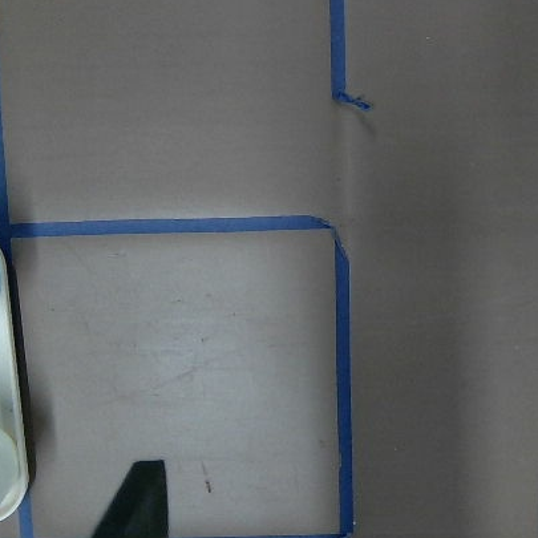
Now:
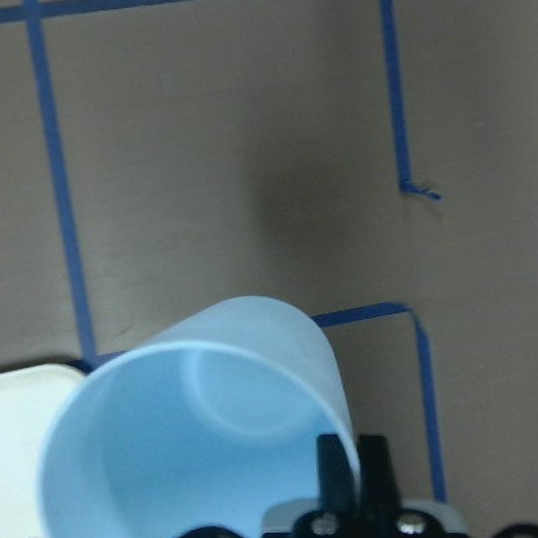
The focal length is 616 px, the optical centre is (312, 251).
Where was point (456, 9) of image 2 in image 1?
out of view
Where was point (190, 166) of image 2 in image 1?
[118, 45]
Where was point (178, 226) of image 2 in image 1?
[99, 105]
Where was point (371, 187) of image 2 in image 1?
[303, 91]
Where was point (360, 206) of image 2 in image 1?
[289, 109]
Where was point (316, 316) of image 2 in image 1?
[230, 219]
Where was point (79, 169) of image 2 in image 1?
[9, 34]
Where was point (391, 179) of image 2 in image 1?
[325, 85]
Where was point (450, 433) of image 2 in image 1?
[359, 368]
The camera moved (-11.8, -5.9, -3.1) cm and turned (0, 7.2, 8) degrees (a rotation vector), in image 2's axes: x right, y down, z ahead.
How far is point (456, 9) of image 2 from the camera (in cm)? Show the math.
Same point in image 1: out of view, so can't triangulate
Depth by eye ≈ 44.7 cm
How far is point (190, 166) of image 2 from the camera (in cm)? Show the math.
Same point in image 1: (118, 45)
Lens distortion: small
Corrected for the turn = (118, 45) rotated by (0, -7.2, -8) degrees = (0, 70)
Parallax in x = 0 − 190 = -190 px
Pixels from centre = 0 − 312 = -312 px
Depth = (focal length × move right − pixels from centre × move ahead) ÷ parallax = (616 × (-11.8) − (-312) × (-3.1)) ÷ (-190) = (-7268.8 − 967.2) ÷ (-190) = -8236 ÷ (-190) = 43.3 cm
